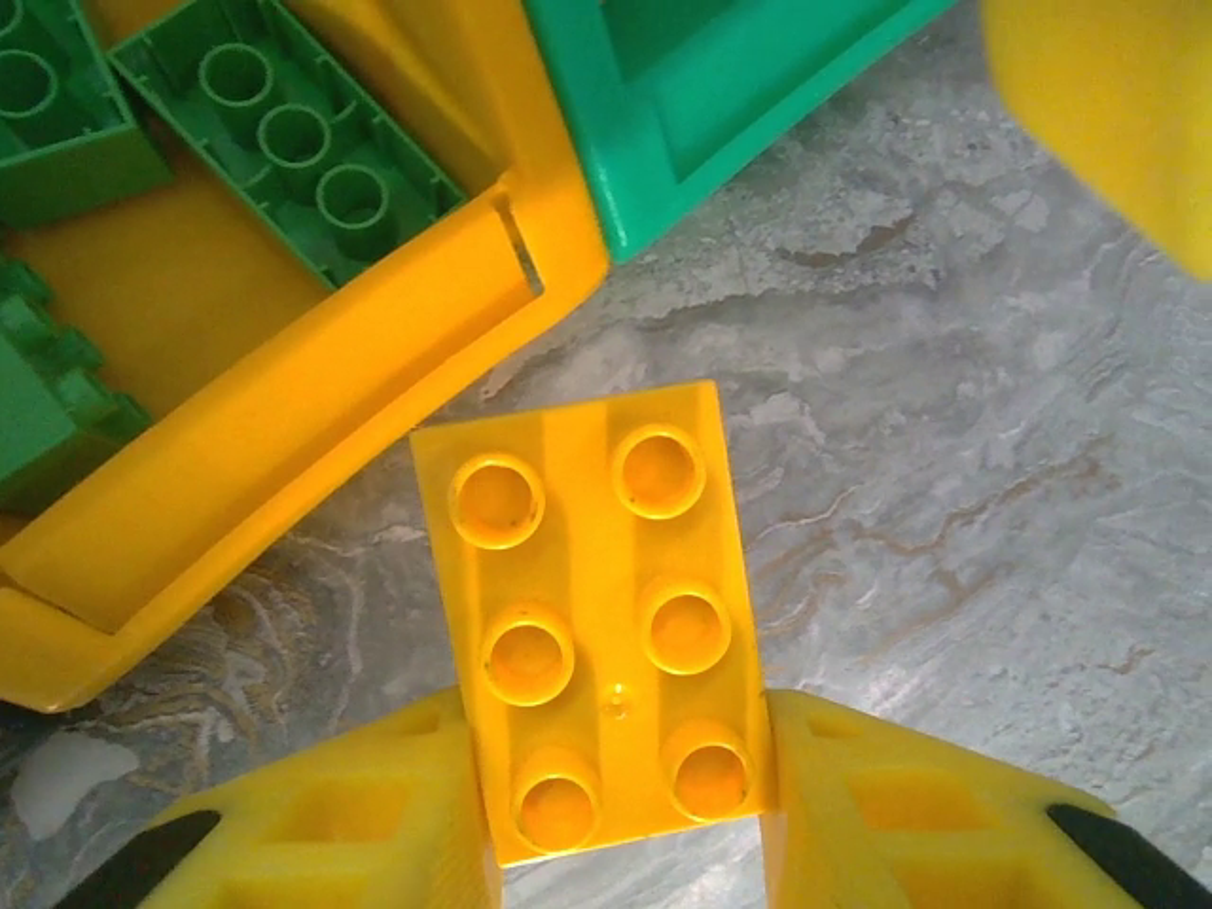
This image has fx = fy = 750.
the depth move for the yellow-orange studded plastic brick at (582, 519) to reach the yellow bin at (275, 383), relative to the camera, is farther
Centring the yellow bin at (275, 383) horizontally in the photo means moving it to the right.
In the image, the yellow bin at (275, 383) is, relative to the yellow-orange studded plastic brick at (582, 519), on the left.
